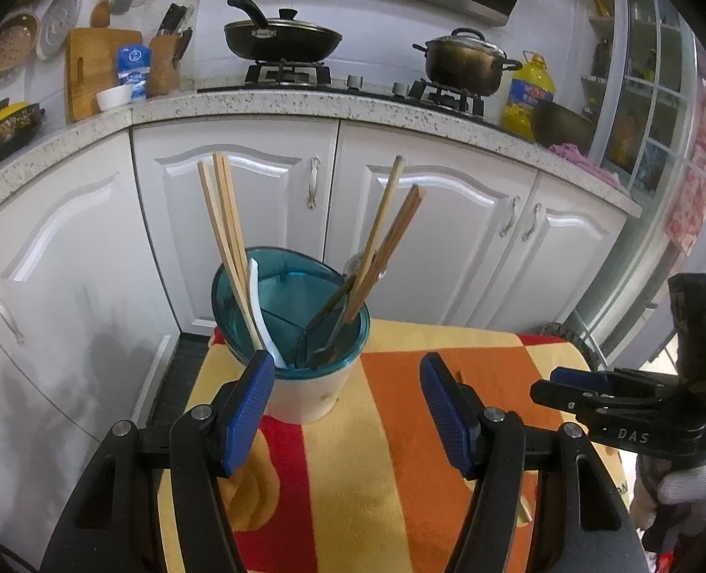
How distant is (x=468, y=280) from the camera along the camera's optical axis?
0.721m

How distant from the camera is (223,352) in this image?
31.7 cm

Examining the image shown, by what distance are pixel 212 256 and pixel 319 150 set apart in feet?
1.205

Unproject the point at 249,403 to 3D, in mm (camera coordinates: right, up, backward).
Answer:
(-35, -40, -88)

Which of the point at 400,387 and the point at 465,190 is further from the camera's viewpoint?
the point at 465,190

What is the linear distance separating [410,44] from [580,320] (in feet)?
3.884

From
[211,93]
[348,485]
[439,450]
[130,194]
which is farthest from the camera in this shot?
[130,194]

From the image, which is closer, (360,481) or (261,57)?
(360,481)

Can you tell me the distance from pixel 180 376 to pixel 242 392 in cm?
85.7

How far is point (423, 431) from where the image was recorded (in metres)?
0.276

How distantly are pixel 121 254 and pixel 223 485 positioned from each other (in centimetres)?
54.7

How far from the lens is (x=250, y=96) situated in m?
0.397

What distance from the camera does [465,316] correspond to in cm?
81.4

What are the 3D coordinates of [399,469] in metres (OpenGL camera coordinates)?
(0.047, -0.180, -0.241)

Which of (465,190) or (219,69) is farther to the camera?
(219,69)

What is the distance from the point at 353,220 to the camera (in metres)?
0.601

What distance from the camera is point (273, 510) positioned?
192 mm

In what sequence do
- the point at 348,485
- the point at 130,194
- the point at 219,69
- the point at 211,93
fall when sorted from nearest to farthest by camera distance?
1. the point at 348,485
2. the point at 211,93
3. the point at 130,194
4. the point at 219,69

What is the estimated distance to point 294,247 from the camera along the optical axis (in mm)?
638

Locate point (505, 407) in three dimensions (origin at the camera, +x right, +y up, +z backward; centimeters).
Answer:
(19.4, -15.3, -30.5)

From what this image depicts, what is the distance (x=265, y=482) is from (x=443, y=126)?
57.7 cm

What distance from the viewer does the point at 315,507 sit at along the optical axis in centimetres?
20.1

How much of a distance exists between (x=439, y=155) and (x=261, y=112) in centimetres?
34.1
